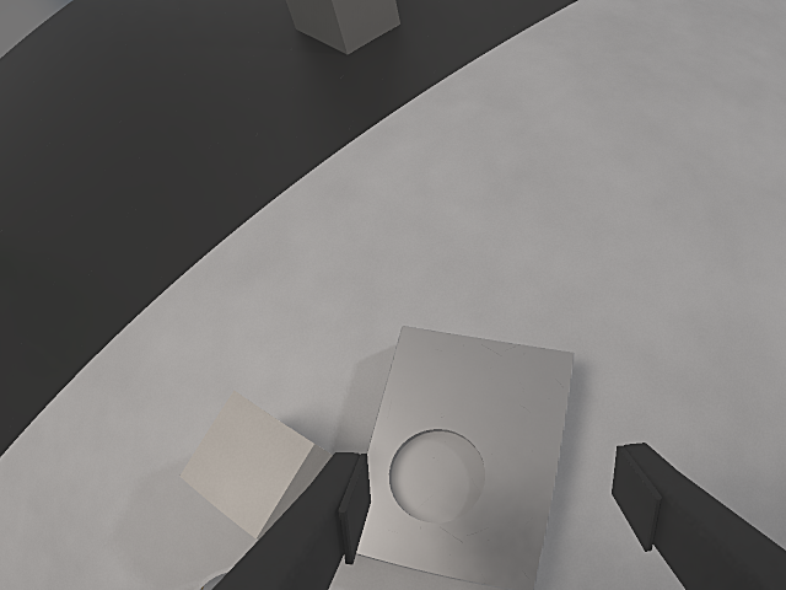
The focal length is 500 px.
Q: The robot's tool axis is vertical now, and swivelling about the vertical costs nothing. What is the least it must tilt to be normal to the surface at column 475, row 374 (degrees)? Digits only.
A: 0
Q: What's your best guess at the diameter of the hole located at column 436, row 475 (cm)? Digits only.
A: 3.4
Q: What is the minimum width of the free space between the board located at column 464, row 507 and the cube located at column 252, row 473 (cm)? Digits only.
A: 1.0
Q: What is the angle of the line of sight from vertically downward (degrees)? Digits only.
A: 31
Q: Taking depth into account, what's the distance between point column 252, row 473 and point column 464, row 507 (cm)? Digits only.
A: 7.3
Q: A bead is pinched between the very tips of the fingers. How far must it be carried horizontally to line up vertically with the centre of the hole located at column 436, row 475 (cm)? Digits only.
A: 2.2
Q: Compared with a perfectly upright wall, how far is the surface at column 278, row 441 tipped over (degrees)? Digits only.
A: 90
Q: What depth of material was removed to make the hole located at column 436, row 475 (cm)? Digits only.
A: 0.4
